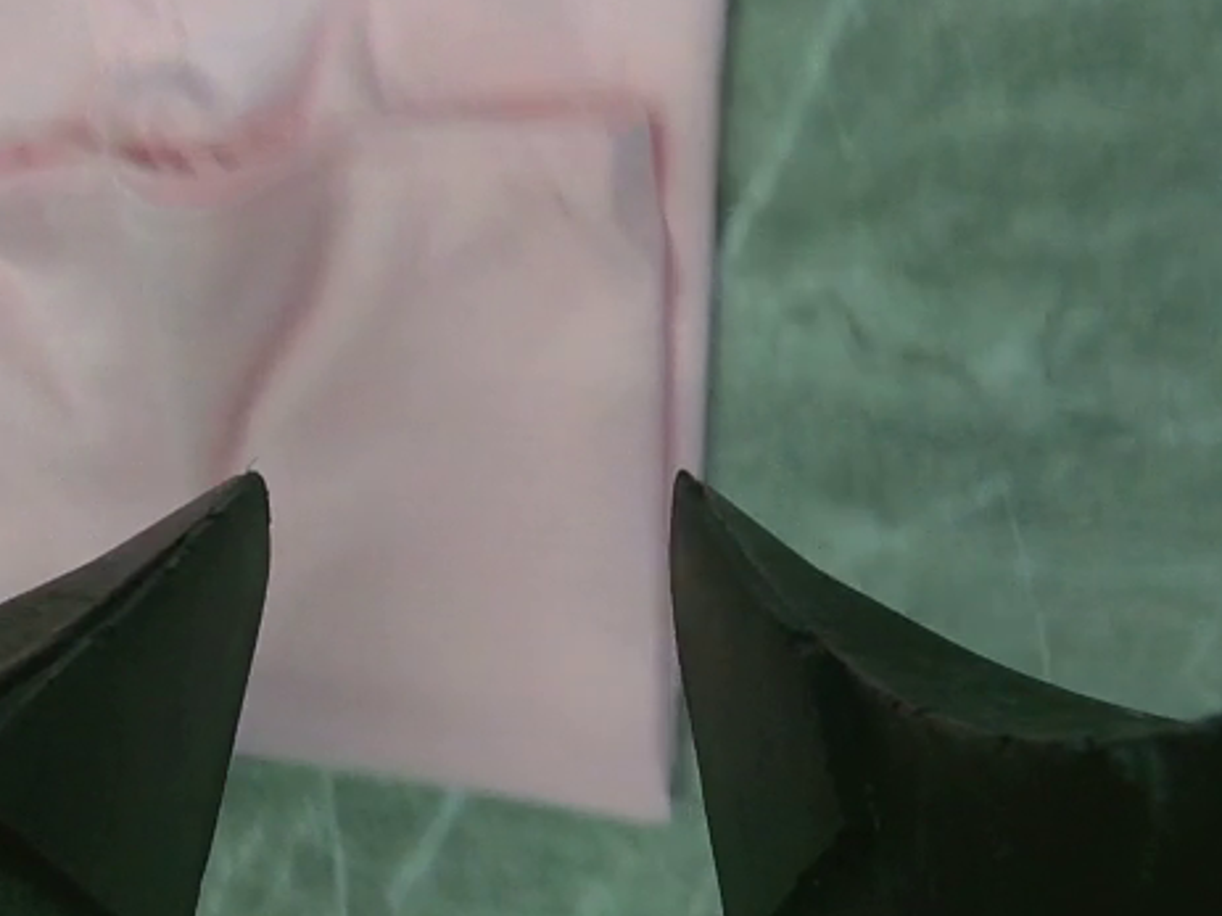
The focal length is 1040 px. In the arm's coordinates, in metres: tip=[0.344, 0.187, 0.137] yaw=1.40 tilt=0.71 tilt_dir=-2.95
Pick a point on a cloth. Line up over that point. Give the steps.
Cloth: pixel (318, 180)
Going straight down, the gripper lands at: (626, 347)
Gap right in the picture ≈ -0.084 m
Gap up in the picture ≈ 0.041 m
Picture right, in the arm's axes = (cos(yaw), sin(yaw)) = (cos(1.40), sin(1.40)) = (0.170, 0.985)
Picture up, in the arm's axes = (-sin(yaw), cos(yaw)) = (-0.985, 0.170)
Move = gap right × picture right + gap up × picture up = -0.084 × (0.170, 0.985) + 0.041 × (-0.985, 0.170) = (-0.055, -0.076) m
Goal = tip + move = (0.344, 0.187) + (-0.055, -0.076) = (0.289, 0.111) m
Length of the move = √((-0.055)² + (-0.076)²) = 0.094 m
Lined up already (within 0.02 m)? 0.094 ≥ 0.02, so no
